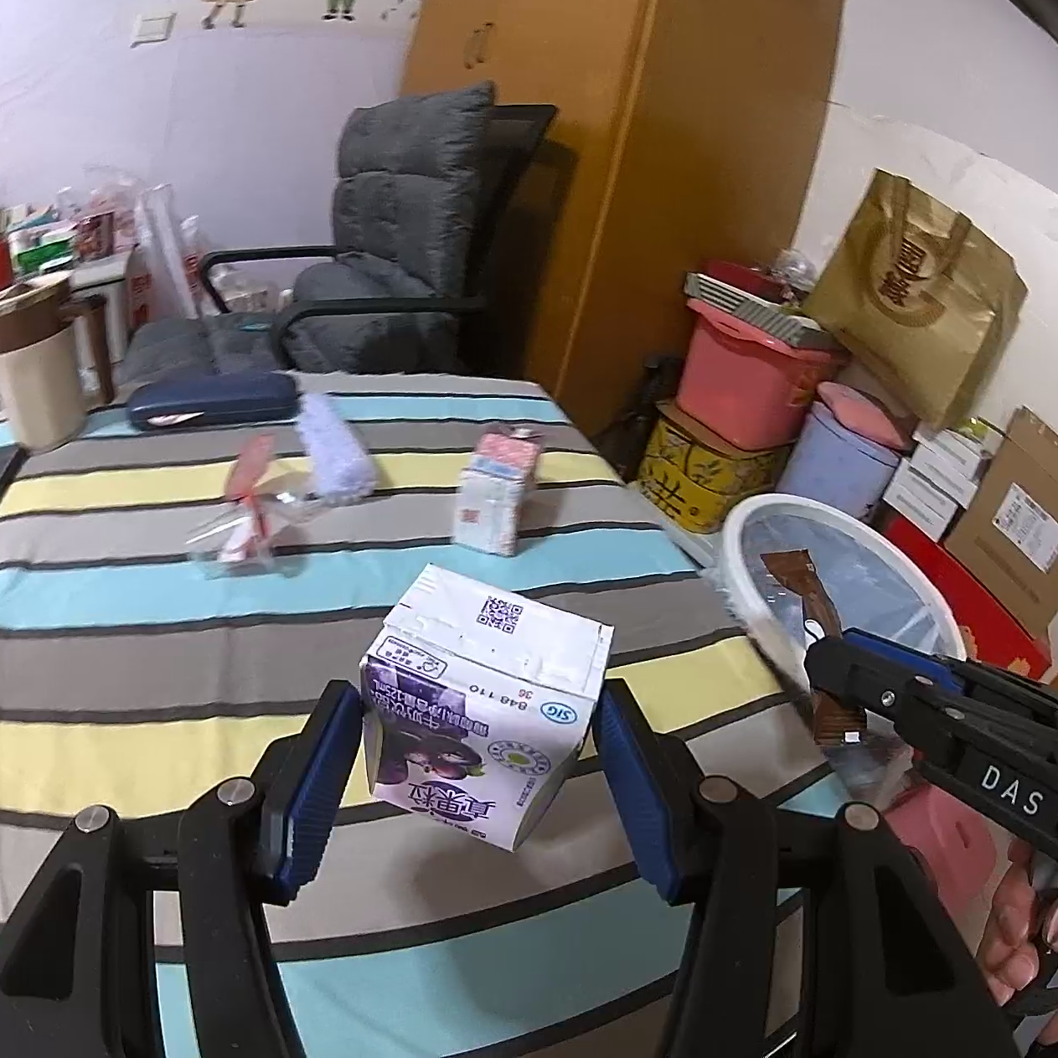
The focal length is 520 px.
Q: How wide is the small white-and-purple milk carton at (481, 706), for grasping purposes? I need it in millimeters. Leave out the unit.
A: 50
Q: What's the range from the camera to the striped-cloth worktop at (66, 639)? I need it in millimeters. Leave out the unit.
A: 195
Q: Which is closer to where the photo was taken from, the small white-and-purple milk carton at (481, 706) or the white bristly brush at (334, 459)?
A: small white-and-purple milk carton
